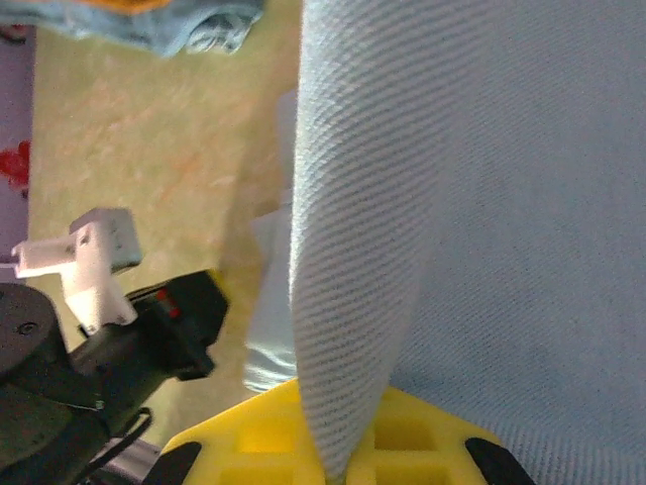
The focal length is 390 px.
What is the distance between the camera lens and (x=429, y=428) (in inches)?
2.66

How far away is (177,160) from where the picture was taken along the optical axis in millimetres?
373

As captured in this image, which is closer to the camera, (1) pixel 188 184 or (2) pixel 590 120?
(2) pixel 590 120

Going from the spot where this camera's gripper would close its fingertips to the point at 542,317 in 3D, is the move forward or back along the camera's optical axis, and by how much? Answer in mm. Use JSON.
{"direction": "forward", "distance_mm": 44}

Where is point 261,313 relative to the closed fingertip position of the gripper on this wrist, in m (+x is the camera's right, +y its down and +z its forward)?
(-0.049, 0.015, 0.196)

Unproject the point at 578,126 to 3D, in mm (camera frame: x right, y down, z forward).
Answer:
(100, -46, 154)

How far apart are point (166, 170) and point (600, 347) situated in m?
0.367

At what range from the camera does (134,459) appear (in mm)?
400

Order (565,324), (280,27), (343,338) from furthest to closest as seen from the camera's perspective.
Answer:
(280,27)
(565,324)
(343,338)

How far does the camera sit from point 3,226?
20.72 inches

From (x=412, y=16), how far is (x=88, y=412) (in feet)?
0.784

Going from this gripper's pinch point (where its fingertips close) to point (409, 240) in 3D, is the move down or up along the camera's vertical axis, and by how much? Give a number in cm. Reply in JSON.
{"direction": "up", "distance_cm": 3.7}

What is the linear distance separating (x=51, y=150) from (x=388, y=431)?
1.737ft

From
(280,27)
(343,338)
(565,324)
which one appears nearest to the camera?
(343,338)

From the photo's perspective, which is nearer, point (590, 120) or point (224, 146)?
point (590, 120)

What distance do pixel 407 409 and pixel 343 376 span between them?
1.8 centimetres

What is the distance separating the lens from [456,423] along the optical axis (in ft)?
0.223

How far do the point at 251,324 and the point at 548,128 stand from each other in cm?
22.6

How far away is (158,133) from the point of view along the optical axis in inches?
15.08

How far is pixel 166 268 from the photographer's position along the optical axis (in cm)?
38.2

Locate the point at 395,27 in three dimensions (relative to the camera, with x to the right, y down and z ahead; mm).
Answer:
(9, -29, 52)

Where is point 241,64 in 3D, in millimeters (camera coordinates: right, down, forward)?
(-73, -156, 340)

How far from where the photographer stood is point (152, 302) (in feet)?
0.833

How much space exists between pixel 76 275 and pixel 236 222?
130mm

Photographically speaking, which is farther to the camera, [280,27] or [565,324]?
[280,27]

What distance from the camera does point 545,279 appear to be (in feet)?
0.464

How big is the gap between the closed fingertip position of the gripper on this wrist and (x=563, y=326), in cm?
9.2
